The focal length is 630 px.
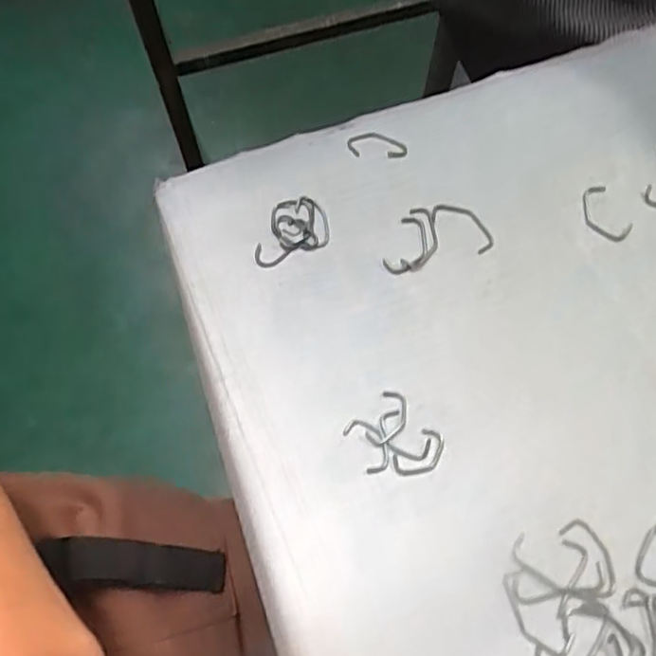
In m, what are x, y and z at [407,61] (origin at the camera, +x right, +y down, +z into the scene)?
(0.144, -0.484, 1.137)

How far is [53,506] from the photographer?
393 mm

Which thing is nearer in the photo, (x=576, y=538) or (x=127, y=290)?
(x=576, y=538)

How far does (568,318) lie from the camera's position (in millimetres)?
354

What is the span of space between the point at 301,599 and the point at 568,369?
0.184 m

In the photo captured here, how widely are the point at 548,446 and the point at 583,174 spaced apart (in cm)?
17.6

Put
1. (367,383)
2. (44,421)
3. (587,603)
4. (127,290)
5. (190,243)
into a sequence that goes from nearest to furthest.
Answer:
(587,603) → (367,383) → (190,243) → (44,421) → (127,290)

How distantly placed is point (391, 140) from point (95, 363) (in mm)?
1010

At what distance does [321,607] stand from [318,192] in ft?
0.784

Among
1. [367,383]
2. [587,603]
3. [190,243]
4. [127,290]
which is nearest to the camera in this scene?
[587,603]

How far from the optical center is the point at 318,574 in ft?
0.983

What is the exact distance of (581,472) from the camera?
31.9cm

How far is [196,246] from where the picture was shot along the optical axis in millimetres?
381

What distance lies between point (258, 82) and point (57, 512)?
36.53 inches

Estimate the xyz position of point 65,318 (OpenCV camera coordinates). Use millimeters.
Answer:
(-549, -21, 1313)

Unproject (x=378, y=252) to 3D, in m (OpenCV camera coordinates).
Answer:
(0.030, -0.045, 0.374)

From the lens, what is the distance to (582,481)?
0.316 metres

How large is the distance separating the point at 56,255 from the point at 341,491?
1256 mm

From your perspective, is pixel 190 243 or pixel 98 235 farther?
pixel 98 235

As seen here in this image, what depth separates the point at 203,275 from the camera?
37.2cm

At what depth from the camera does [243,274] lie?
0.372 meters

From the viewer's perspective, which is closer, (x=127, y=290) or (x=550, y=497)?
(x=550, y=497)

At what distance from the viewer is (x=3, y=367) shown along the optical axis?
1266 millimetres
